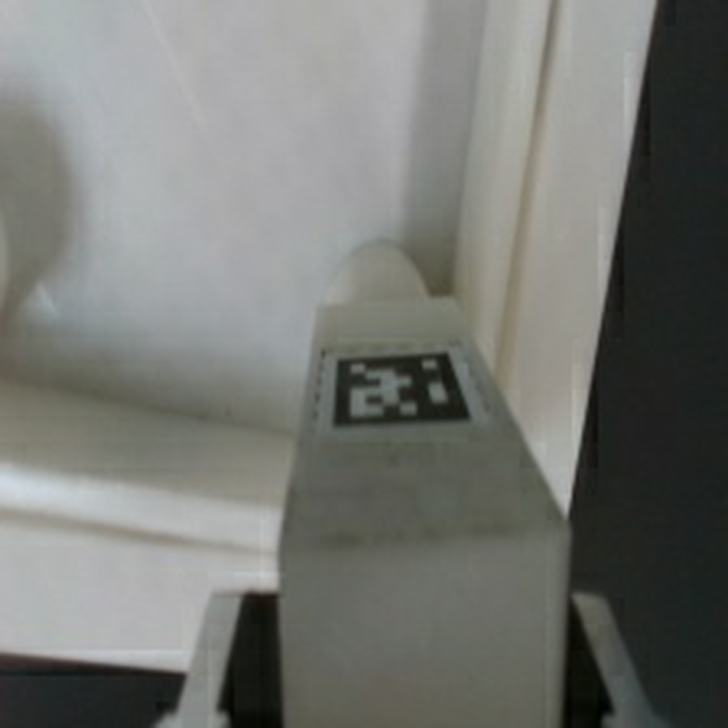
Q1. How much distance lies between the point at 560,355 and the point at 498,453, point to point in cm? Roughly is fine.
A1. 6 cm

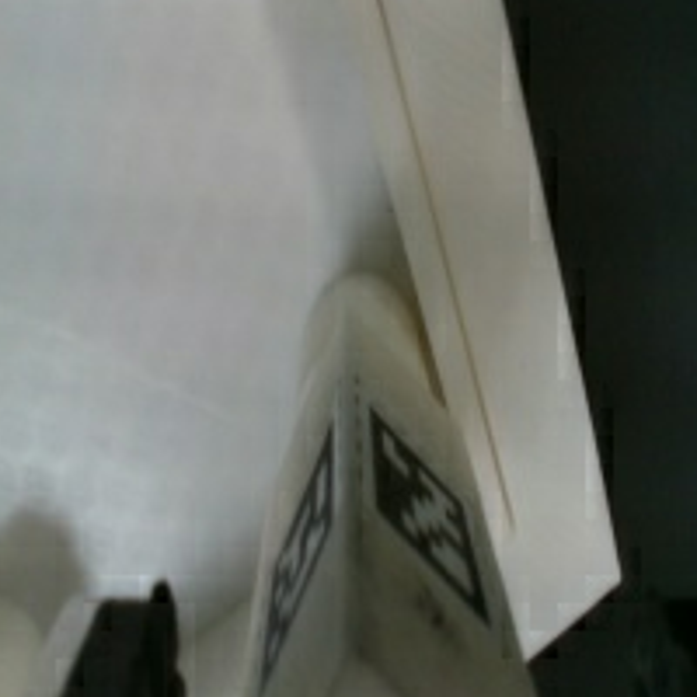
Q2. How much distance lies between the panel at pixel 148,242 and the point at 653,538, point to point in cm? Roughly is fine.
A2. 15 cm

